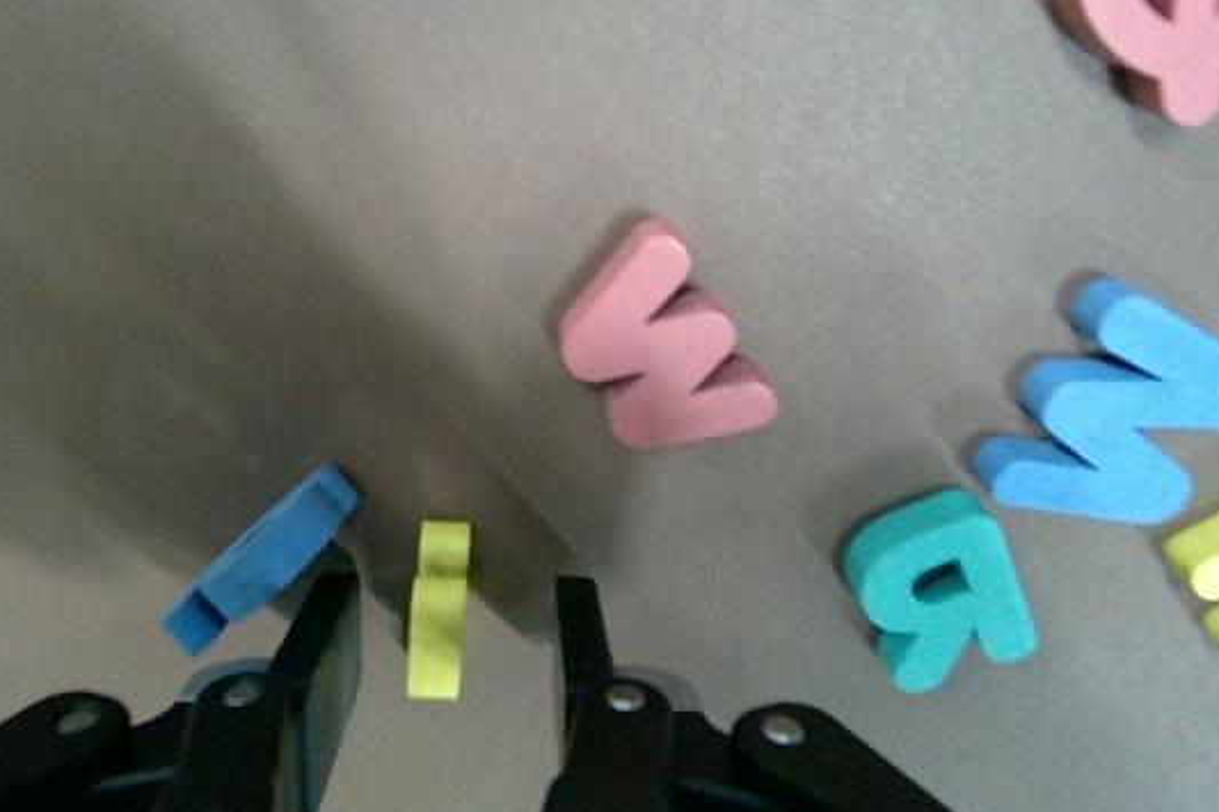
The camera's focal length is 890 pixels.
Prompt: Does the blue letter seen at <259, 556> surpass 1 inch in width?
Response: No

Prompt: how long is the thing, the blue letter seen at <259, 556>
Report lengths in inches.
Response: close to 1.5 inches

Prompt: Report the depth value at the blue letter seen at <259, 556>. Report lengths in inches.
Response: Depth: 5.5 inches.

